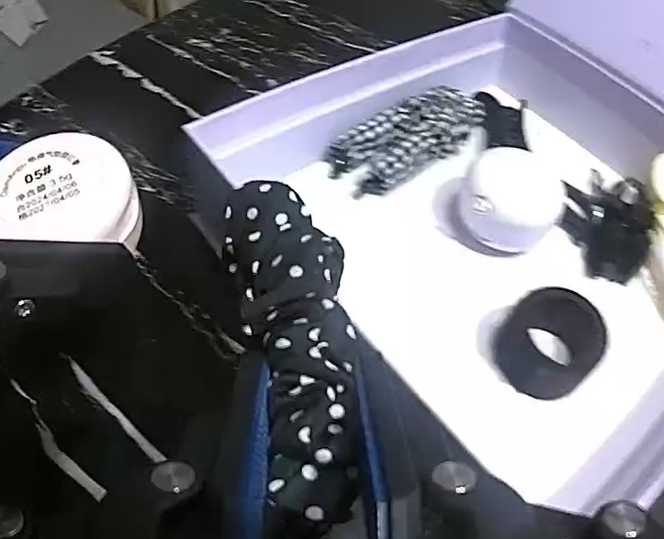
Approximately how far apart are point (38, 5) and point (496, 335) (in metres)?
0.94

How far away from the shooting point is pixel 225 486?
3.09 inches

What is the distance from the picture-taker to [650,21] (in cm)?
26.0

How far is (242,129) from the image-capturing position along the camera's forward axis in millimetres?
249

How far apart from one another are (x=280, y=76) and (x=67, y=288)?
0.28m

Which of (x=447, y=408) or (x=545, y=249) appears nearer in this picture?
(x=447, y=408)

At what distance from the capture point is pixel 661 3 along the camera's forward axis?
0.831ft

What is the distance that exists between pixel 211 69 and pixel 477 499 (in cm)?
34.8

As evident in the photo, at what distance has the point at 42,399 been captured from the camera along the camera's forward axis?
0.689ft

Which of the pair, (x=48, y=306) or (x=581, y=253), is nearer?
(x=48, y=306)

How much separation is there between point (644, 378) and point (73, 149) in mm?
245

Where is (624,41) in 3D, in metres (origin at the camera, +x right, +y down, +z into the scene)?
(0.169, -0.125, 0.271)

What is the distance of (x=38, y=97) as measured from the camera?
1.107 feet

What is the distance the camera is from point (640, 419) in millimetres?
213

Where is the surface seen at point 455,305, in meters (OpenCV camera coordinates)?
(0.055, 0.016, 0.248)

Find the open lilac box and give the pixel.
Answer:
(635, 467)

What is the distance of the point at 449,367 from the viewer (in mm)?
229
